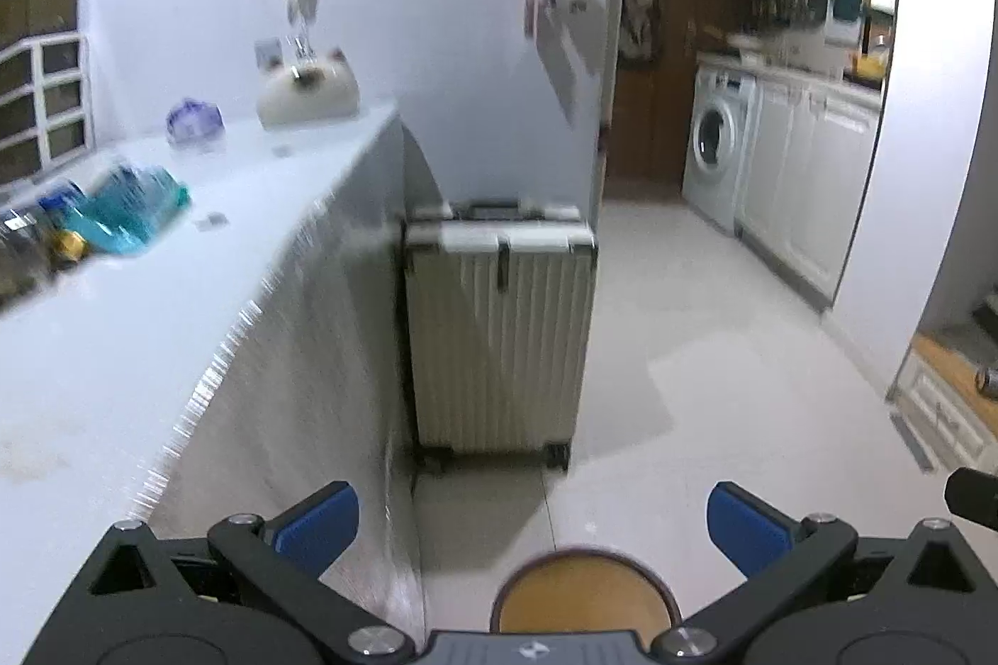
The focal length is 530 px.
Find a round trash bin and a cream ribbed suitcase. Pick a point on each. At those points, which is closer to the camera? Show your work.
Round trash bin: pixel (578, 590), depth ≈ 73.7 cm
Cream ribbed suitcase: pixel (500, 279), depth ≈ 91.2 cm
Comparison: 73.7 < 91.2
Closer to the camera: round trash bin
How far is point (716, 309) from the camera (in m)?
1.883
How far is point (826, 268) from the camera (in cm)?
178.8
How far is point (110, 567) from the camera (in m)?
0.068
